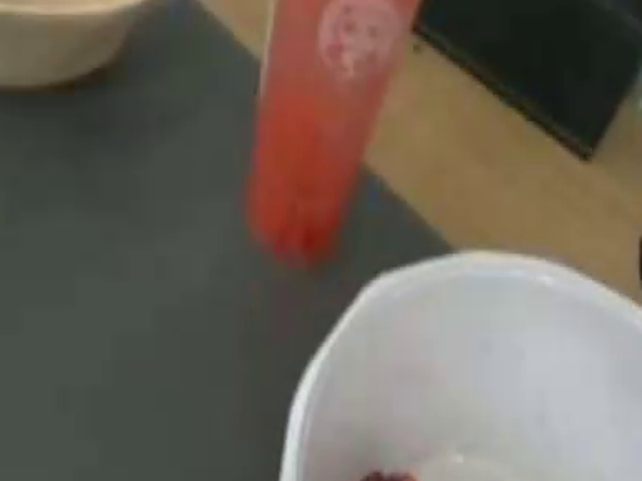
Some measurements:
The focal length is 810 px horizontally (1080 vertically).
(1) Pixel (x=97, y=102) or pixel (x=478, y=352): which one is farther away from the camera?
Solution: pixel (x=97, y=102)
(2) What distance is there between pixel (x=611, y=319) and pixel (x=133, y=433)? I need it in inches. Number only.
Solution: 8.8
(3) Estimate the camera's range to pixel (x=611, y=319). I need it in inches. Number only.
Solution: 15.0
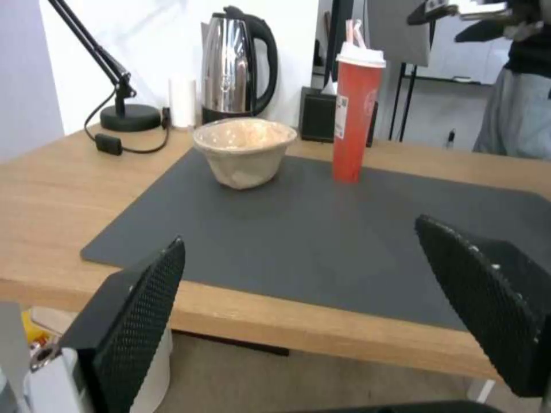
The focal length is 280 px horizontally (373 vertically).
(4) Pixel (x=149, y=139) or pixel (x=24, y=24): which one is farther away from the camera?
Solution: pixel (x=24, y=24)
(5) What distance is there between pixel (x=213, y=316) and pixel (x=149, y=139)? I need it in inches. Number only.
Solution: 20.4
(6) Estimate the camera's range to pixel (x=51, y=99). I need it in inches. Number only.
Solution: 37.3
